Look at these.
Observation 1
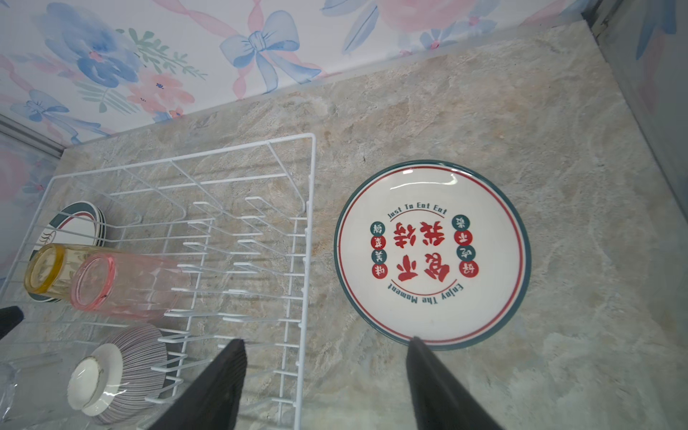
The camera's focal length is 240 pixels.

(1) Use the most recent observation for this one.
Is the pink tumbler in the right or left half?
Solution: left
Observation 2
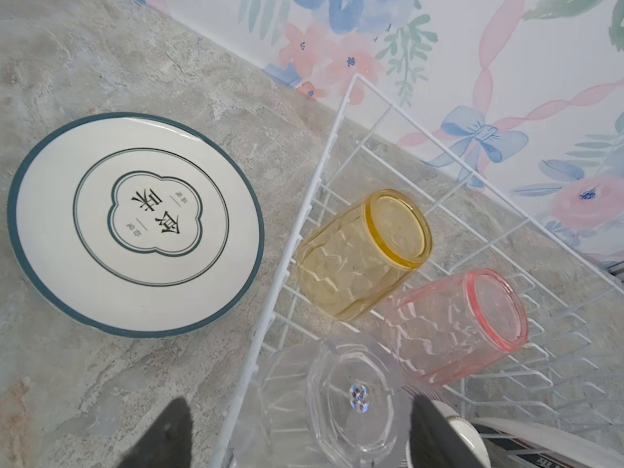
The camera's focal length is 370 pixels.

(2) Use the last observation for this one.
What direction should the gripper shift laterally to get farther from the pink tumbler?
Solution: left
